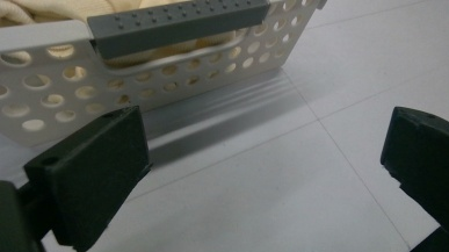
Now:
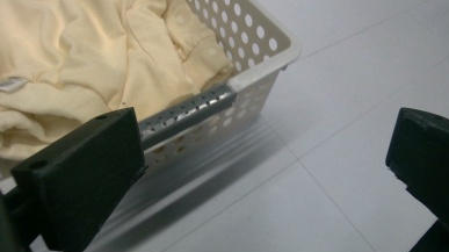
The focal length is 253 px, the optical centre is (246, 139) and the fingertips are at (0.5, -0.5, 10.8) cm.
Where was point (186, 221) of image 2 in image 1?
[188, 161]
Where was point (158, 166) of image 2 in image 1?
[165, 96]
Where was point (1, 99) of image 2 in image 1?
out of view
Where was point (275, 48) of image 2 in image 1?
out of view
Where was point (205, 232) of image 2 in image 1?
[208, 176]
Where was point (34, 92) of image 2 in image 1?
out of view
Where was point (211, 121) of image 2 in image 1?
[232, 52]
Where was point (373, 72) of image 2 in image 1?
[406, 48]
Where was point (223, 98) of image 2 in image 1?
[249, 7]
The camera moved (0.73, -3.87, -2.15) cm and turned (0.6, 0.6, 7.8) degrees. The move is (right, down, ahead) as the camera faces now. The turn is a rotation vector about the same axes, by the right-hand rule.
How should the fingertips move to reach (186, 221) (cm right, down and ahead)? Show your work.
Same point in image 1: (188, 161)
Lens distortion: small
Corrected for the turn = (188, 161) rotated by (-0.6, -0.6, -7.8) degrees = (189, 172)
Shift in y = 172 - 221 = -49 px
Pixels from centre = 172 - 139 = 33 px
Depth = (focal length × move down - pixels from centre × move ahead) / shift = (253 × (-3.87) - 33 × (-2.15)) / (-49) = (-979.11 - (-70.95)) / (-49) = -908.16 / (-49) = 18.5 cm
Right of the camera = (x - centre x) × depth / focal length = (186 - 246) × 18.5 / 253 = -4.4 cm
Down from the camera = (y - centre y) × depth / focal length = (221 - 139) × 18.5 / 253 = 6.0 cm
Offset = (right, down, depth) - fingertips = (-4.4, 6.0, 18.5) - (0.5, -0.5, 10.8) = (-4.9, 6.5, 7.7) cm
Between the fingers? no
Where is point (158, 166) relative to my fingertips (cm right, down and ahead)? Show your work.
Same point in image 1: (165, 96)
Lens distortion: small
Corrected for the turn = (165, 96) rotated by (-0.6, -0.6, -7.8) degrees = (157, 110)
Shift in y = 110 - 166 = -56 px
Pixels from centre = 110 - 139 = -29 px
Depth = (focal length × move down - pixels from centre × move ahead) / shift = (253 × (-3.87) - (-29) × (-2.15)) / (-56) = (-979.11 - 62.35) / (-56) = -1041.46 / (-56) = 18.6 cm
Right of the camera = (x - centre x) × depth / focal length = (158 - 246) × 18.6 / 253 = -6.5 cm
Down from the camera = (y - centre y) × depth / focal length = (166 - 139) × 18.6 / 253 = 2.0 cm
Offset = (right, down, depth) - fingertips = (-6.5, 2.0, 18.6) - (0.5, -0.5, 10.8) = (-7.0, 2.5, 7.8) cm
Between the fingers? no
